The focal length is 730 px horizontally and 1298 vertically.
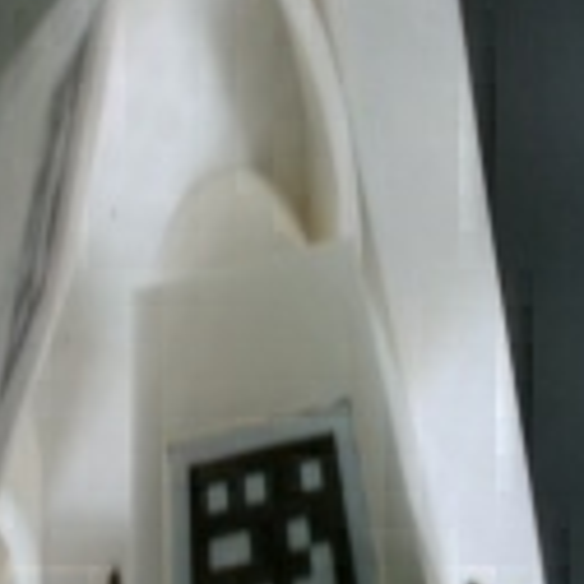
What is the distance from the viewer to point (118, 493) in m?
0.151

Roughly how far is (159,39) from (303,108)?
1.05 inches

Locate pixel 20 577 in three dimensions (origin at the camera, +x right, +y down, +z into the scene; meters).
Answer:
(-0.055, 0.032, 0.145)

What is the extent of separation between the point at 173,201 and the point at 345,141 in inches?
1.37

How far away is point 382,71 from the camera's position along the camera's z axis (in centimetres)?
11.9

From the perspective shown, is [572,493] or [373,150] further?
[572,493]

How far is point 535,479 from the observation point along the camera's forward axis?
7.87 inches

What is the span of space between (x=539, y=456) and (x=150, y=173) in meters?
0.117

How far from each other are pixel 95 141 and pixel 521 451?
91 mm

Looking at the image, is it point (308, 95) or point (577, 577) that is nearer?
point (308, 95)

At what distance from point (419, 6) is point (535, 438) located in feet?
0.330

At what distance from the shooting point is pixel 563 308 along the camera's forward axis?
0.613ft

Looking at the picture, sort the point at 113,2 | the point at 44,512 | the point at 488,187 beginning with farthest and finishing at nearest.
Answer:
the point at 488,187 > the point at 44,512 > the point at 113,2

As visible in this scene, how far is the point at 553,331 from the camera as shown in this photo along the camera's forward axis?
18.8 cm

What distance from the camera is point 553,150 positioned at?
0.173m

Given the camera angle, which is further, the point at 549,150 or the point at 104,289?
the point at 549,150

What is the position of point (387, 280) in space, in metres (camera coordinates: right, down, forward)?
(0.017, -0.001, 0.131)

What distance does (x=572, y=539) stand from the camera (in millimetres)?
210

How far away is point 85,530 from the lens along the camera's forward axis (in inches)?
5.97

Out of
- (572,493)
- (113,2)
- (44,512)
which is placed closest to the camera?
(113,2)

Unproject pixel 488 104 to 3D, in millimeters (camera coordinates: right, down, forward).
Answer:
(43, -23, 164)

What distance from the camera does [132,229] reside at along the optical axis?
136mm

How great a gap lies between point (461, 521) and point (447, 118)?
51 millimetres
